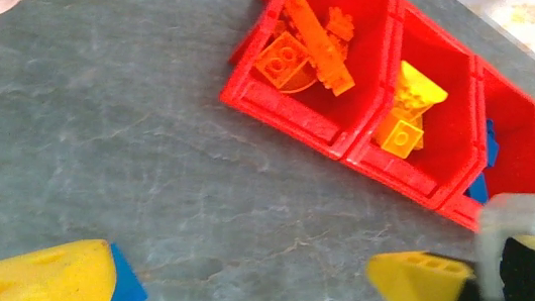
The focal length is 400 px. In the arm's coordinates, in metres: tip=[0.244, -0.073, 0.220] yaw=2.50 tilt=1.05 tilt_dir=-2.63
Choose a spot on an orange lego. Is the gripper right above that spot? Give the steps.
Orange lego: at (328, 64)
Going straight down, the gripper lands at: (131, 289)
Gap right in the image ≈ 0.119 m
Gap up in the image ≈ 0.174 m
Image right, in the arm's axes = (cos(yaw), sin(yaw)) = (cos(2.50), sin(2.50)) = (-0.801, 0.598)
Image up, in the arm's axes = (-sin(yaw), cos(yaw)) = (-0.598, -0.801)
Move = gap right × image right + gap up × image up = 0.119 × (-0.801, 0.598) + 0.174 × (-0.598, -0.801) = (-0.199, -0.068) m
New position = tip + move = (0.244, -0.073) + (-0.199, -0.068) = (0.045, -0.141) m
Length of the move = √((-0.199)² + (-0.068)²) = 0.210 m
Lined up (within 0.02 m)? 0.210 ≥ 0.02, so no
